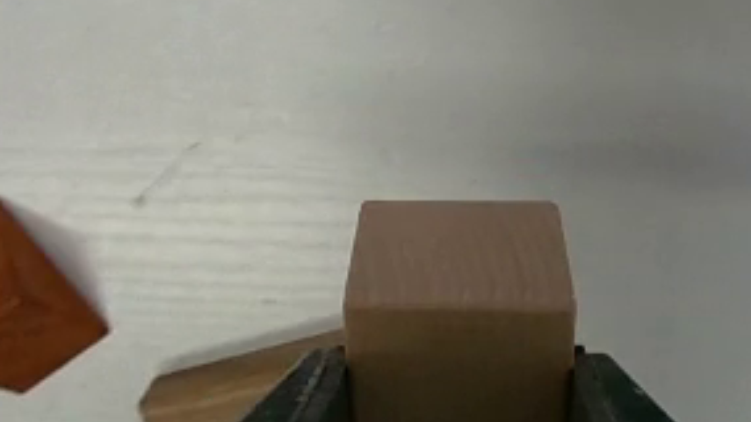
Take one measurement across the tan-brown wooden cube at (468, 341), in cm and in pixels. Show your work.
Real span ≈ 2.9 cm
Edges: (346, 341), (573, 341)
Span in the image = 573 - 346 = 227 px
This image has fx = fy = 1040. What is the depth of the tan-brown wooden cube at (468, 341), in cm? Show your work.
Depth = focal length · real span / span in the image = 1040 · 2.9 / 227 = 13.3 cm
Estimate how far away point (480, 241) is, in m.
0.147
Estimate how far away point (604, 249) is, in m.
0.238
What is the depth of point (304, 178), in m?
0.231
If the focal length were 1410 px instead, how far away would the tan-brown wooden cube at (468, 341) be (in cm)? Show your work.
Depth = focal length · real span / span in the image = 1410 · 2.9 / 227 = 18.0 cm
